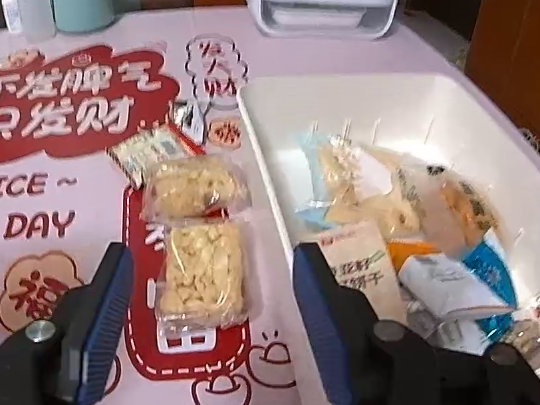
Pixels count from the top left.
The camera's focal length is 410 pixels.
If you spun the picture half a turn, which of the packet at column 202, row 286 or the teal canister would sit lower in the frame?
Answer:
the teal canister
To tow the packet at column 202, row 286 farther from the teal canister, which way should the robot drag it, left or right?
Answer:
right
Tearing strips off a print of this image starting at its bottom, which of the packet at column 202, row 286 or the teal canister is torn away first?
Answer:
the packet
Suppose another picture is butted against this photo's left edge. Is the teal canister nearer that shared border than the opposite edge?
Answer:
yes
